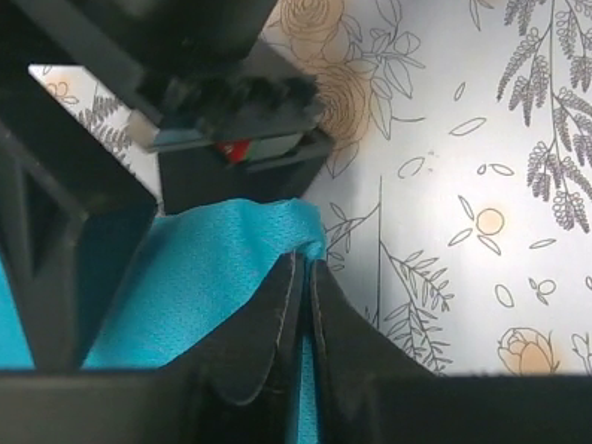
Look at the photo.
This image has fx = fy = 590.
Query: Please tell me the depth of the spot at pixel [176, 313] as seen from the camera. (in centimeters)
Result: Looks like 16.9 centimeters.
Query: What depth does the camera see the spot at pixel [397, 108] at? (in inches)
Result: Close to 8.5 inches.
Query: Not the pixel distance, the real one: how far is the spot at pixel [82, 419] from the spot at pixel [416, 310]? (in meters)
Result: ~0.181 meters
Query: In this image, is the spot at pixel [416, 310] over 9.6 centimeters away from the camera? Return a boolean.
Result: True
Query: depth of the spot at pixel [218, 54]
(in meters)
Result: The depth is 0.151 meters.
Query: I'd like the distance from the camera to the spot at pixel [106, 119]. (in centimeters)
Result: Around 25.0 centimeters.
